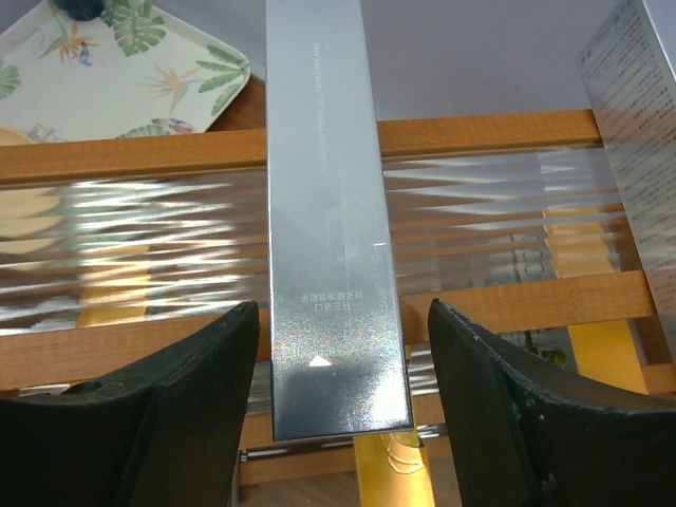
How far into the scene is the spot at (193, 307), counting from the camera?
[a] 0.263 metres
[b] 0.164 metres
[b]
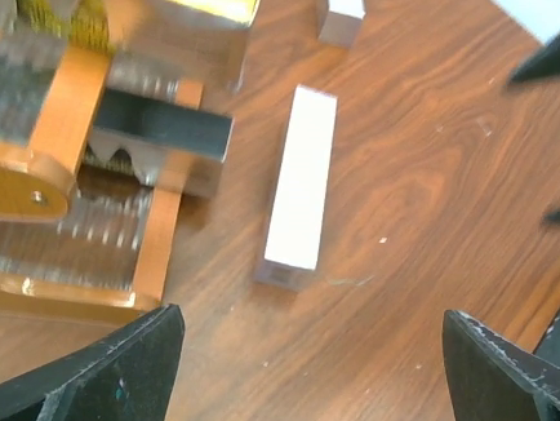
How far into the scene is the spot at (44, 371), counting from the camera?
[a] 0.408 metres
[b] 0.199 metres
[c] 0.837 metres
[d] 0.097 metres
[d]
